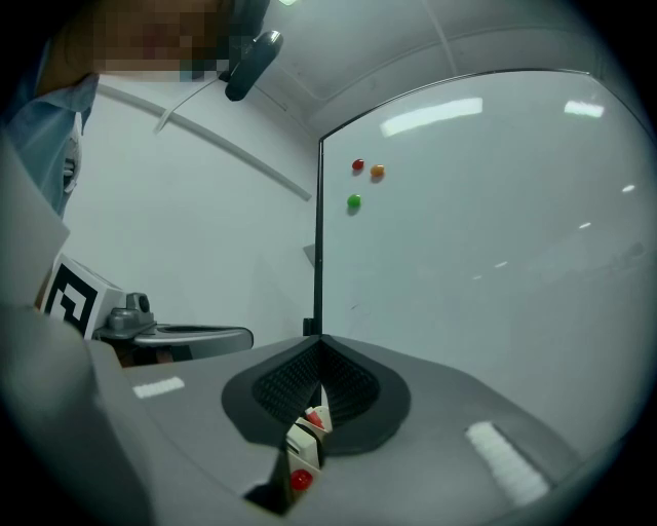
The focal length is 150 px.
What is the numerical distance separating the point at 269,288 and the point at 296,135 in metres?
1.50

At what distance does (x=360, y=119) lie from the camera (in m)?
0.36

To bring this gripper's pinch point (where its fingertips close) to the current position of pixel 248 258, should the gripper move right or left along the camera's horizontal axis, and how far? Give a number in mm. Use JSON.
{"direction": "left", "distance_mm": 441}

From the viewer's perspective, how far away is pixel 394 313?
8.02 inches

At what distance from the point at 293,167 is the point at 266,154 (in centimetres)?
26.2

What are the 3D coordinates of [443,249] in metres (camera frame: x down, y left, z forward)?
(-0.015, -0.160, 0.183)

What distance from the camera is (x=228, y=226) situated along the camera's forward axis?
30.35 inches

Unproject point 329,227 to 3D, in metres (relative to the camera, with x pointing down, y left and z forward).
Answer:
(-0.069, -0.003, 0.321)

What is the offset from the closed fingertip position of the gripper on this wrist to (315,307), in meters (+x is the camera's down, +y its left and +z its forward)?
(0.037, 0.016, 0.180)

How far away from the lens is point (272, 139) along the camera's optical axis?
107.1cm

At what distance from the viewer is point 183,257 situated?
568 millimetres

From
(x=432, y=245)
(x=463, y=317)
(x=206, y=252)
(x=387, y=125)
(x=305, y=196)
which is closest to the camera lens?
(x=463, y=317)

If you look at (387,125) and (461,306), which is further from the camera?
(387,125)

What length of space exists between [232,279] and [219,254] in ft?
0.49

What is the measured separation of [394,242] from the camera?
22.9 centimetres

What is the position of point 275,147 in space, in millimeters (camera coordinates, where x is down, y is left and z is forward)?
(-935, 429, 1082)

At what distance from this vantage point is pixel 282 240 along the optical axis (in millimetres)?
1040

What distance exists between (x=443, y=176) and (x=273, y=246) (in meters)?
0.95

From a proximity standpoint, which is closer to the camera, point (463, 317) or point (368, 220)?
point (463, 317)

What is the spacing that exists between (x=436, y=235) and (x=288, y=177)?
1231 mm

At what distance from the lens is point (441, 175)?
7.96 inches

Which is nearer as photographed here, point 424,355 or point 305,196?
point 424,355

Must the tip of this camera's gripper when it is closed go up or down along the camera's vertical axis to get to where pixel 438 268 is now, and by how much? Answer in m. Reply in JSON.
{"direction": "up", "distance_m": 0.042}

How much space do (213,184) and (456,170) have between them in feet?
3.52

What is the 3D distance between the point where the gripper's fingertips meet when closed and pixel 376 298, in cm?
14.4

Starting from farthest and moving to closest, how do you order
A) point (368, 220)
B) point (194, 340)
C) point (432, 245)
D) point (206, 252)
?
point (206, 252) > point (368, 220) > point (432, 245) > point (194, 340)

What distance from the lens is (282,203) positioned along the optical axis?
3.646ft
